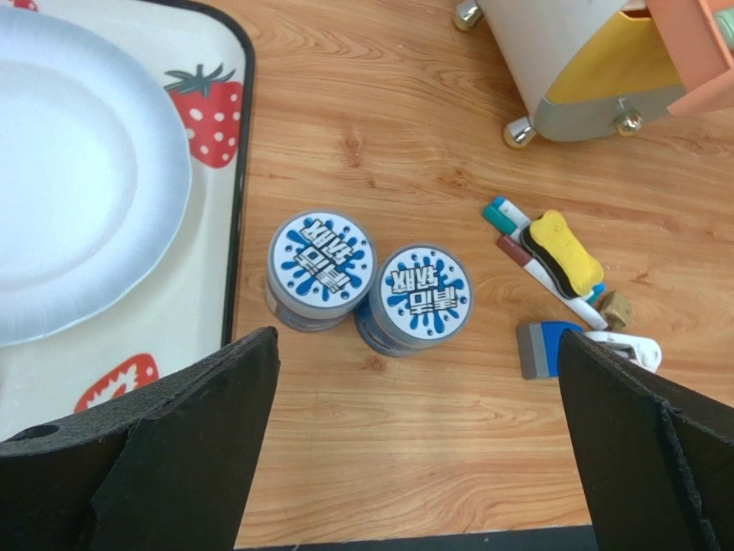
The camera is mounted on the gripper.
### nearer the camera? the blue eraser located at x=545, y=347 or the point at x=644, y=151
blue eraser located at x=545, y=347

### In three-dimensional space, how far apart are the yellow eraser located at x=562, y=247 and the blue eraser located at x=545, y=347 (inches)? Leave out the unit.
3.2

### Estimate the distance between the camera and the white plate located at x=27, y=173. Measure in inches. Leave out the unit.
13.1

